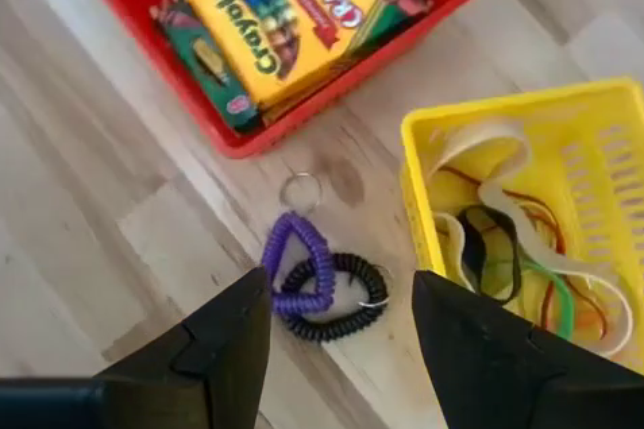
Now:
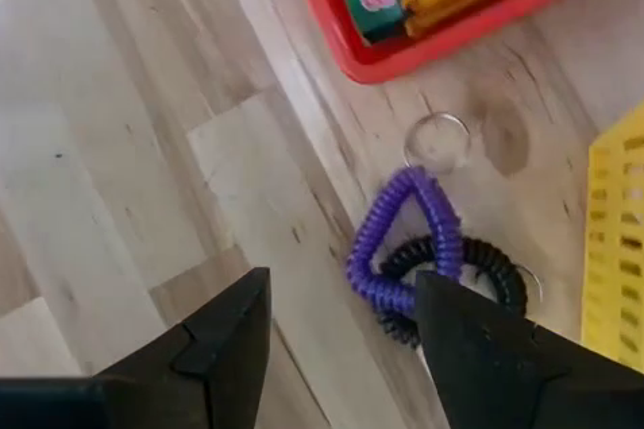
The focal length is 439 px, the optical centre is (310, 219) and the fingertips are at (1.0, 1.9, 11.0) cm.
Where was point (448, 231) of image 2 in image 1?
[320, 249]
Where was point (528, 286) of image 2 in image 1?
[384, 277]
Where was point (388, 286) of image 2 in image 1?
[293, 299]
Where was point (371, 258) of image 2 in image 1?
[273, 282]
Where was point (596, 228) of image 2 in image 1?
[413, 227]
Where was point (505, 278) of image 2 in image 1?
[366, 275]
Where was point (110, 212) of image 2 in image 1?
[60, 297]
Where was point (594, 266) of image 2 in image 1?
[420, 251]
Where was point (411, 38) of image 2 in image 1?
[266, 126]
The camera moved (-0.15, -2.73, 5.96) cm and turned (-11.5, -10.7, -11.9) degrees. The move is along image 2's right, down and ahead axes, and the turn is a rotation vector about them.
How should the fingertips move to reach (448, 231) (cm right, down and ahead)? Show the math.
Match in image 1: (320, 249)
Lens distortion: small
Without the rotation = (320, 249) rotated by (11.5, 10.7, 11.9) degrees = (406, 171)
Disparity in y = 171 - 231 = -60 px
Pixels from centre = 171 - 219 = -48 px
Depth = (focal length · move down - pixels from centre · move ahead) / disparity = (439 · (-2.73) - (-48) · 5.96) / (-60) = (-1198.47 - (-286.08)) / (-60) = -912.39 / (-60) = 15.2 cm
Right of the camera = (x - centre x) · depth / focal length = (448 - 310) · 15.2 / 439 = 4.8 cm
Down from the camera = (y - centre y) · depth / focal length = (231 - 219) · 15.2 / 439 = 0.4 cm
From the fingertips = (right, down, depth) - fingertips = (4.8, 0.4, 15.2) - (1.0, 1.9, 11.0) = (3.8, -1.5, 4.2) cm
Would the fingertips close on that exact spot? no
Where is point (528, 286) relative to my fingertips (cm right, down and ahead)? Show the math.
Match in image 1: (384, 277)
Lens distortion: small
Without the rotation = (384, 277) rotated by (11.5, 10.7, 11.9) degrees = (465, 213)
Disparity in y = 213 - 286 = -73 px
Pixels from centre = 213 - 219 = -6 px
Depth = (focal length · move down - pixels from centre · move ahead) / disparity = (439 · (-2.73) - (-6) · 5.96) / (-73) = (-1198.47 - (-35.76)) / (-73) = -1162.71 / (-73) = 15.9 cm
Right of the camera = (x - centre x) · depth / focal length = (528 - 310) · 15.9 / 439 = 7.9 cm
Down from the camera = (y - centre y) · depth / focal length = (286 - 219) · 15.9 / 439 = 2.4 cm
From the fingertips = (right, down, depth) - fingertips = (7.9, 2.4, 15.9) - (1.0, 1.9, 11.0) = (6.9, 0.5, 4.9) cm
Would the fingertips close on that exact spot? no
